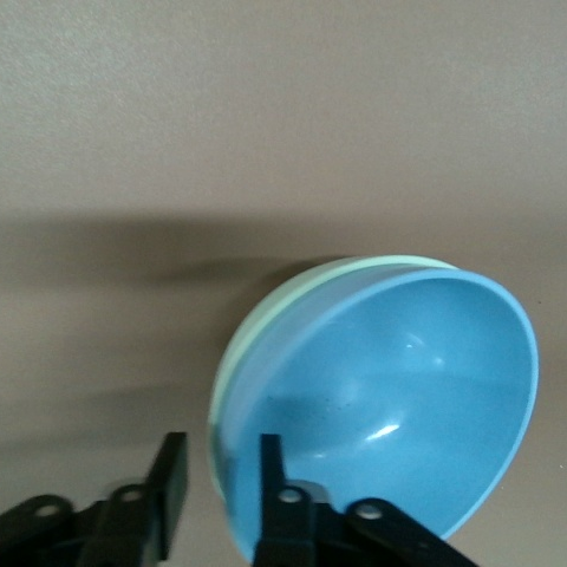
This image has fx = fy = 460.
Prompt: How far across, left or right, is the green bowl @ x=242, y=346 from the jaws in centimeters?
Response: 0.7 cm to the right.

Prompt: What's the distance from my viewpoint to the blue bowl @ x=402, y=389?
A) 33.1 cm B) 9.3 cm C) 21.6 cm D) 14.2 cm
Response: C)

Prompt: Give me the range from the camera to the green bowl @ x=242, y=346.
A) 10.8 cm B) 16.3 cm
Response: B)

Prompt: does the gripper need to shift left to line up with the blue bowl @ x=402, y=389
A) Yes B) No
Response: B)

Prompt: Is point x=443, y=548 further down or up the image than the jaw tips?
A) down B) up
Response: A)

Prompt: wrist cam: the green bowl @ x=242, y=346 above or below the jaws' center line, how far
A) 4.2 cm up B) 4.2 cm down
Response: A)

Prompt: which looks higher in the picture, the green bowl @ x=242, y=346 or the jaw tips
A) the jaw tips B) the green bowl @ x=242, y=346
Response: B)

